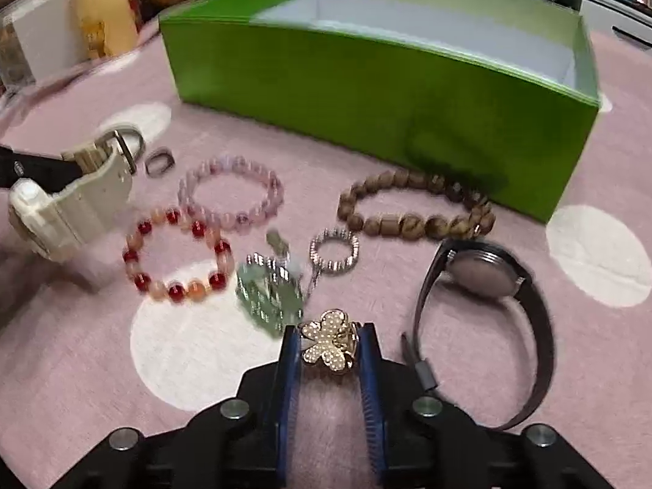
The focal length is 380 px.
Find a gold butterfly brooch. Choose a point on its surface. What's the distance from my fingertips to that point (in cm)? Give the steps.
Where the fingertips would meet: pixel (335, 344), depth: about 12.9 cm
Gold butterfly brooch: pixel (328, 347), depth: about 12.6 cm
Ahead = object depth - fingertip depth = 12.6 - 12.9 = -0.3 cm
Right of the fingertips: about -0.2 cm
Down from the fingertips: about 0.0 cm
Straight-line distance = sqrt(ahead^2 + right^2 + down^2) = sqrt((-0.3)^2 + (-0.2)^2 + 0.0^2) = 0.4 cm
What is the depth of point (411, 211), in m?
0.184
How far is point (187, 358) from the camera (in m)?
0.138
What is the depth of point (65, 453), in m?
0.107
